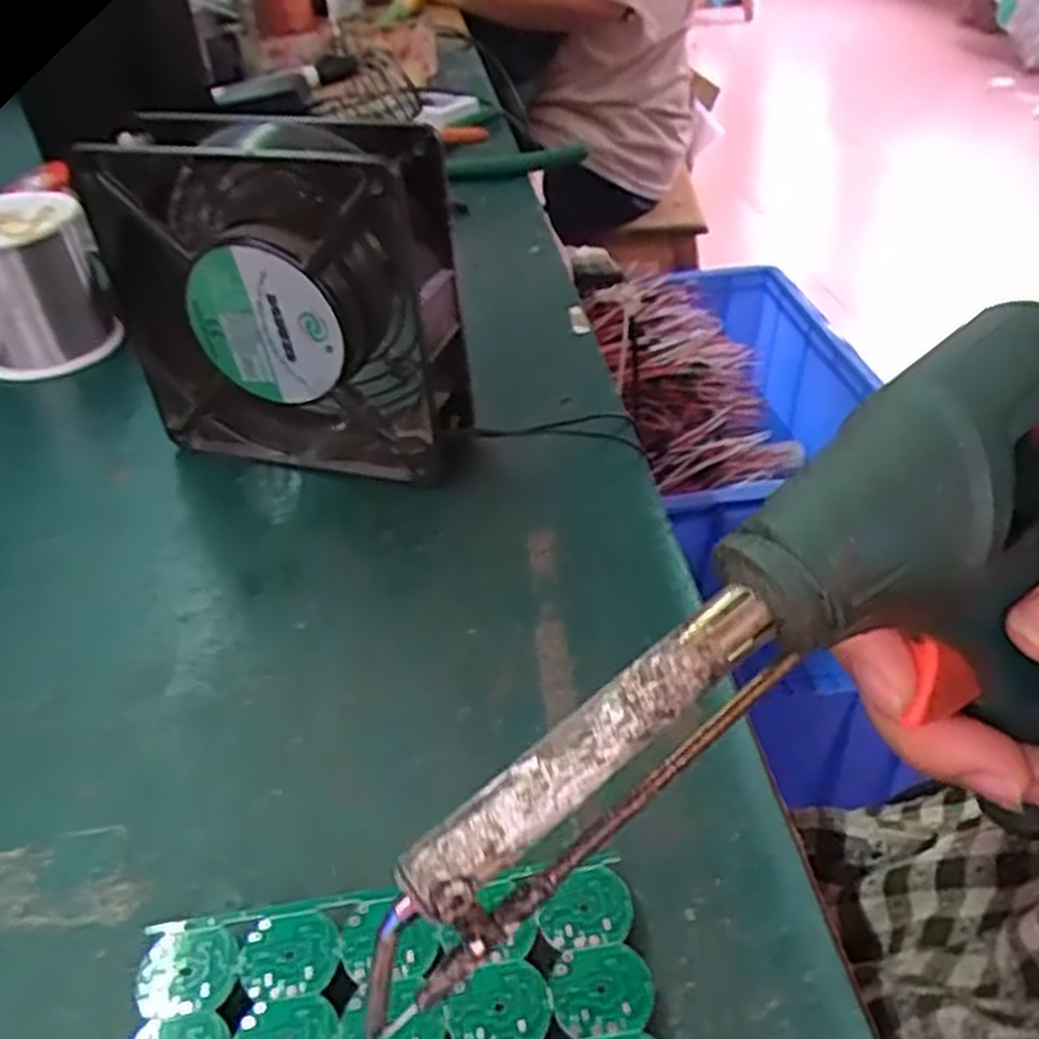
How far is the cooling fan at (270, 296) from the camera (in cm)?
33.7
